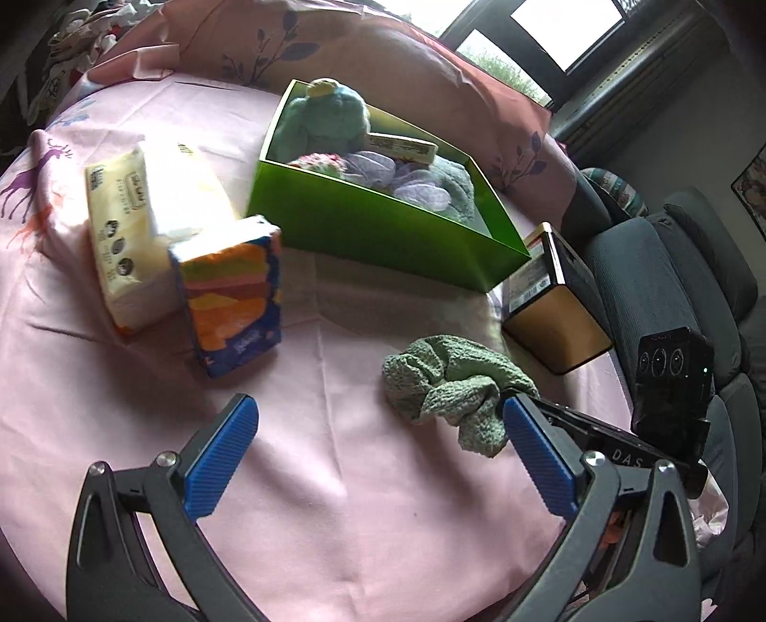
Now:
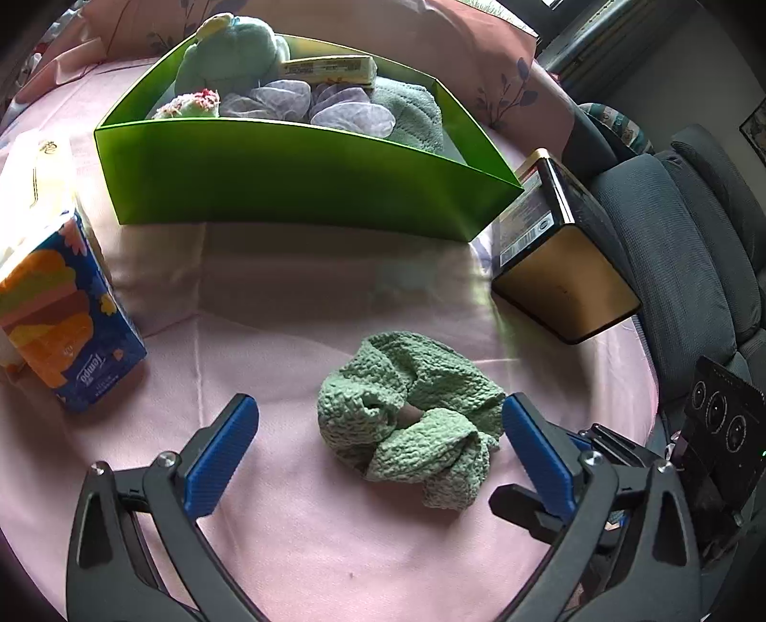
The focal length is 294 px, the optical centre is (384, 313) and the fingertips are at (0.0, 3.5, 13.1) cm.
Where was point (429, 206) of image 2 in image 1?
[462, 265]
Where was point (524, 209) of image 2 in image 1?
[529, 271]
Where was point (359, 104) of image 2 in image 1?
[430, 187]
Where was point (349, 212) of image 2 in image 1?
[413, 263]
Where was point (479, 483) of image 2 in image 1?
[500, 428]
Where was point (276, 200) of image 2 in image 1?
[370, 247]
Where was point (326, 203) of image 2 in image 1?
[401, 254]
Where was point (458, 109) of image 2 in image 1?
[485, 186]
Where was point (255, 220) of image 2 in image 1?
[349, 258]
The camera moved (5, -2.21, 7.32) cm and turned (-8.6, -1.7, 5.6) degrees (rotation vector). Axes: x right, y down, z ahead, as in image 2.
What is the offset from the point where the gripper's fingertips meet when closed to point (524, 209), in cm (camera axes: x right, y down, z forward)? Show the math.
Same point in image 1: (529, 271)
Lens distortion: too large to triangulate
Depth ≈ 21.6 cm
Right of the camera ≈ 11.8 cm
Down from the camera ≈ -8.7 cm
From the fingertips = (right, down, depth) - fingertips = (11.8, -8.7, 21.6) - (0.0, 3.5, 13.1) = (11.8, -12.2, 8.5) cm
Would the fingertips close on that exact spot? no
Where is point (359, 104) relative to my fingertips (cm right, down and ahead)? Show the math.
Same point in image 1: (430, 187)
Lens distortion: too large to triangulate
Depth ≈ 14.5 cm
Right of the camera ≈ -1.5 cm
Down from the camera ≈ -12.7 cm
From the fingertips = (right, down, depth) - fingertips = (-1.5, -12.7, 14.5) - (0.0, 3.5, 13.1) = (-1.5, -16.2, 1.4) cm
Would the fingertips close on that exact spot? no
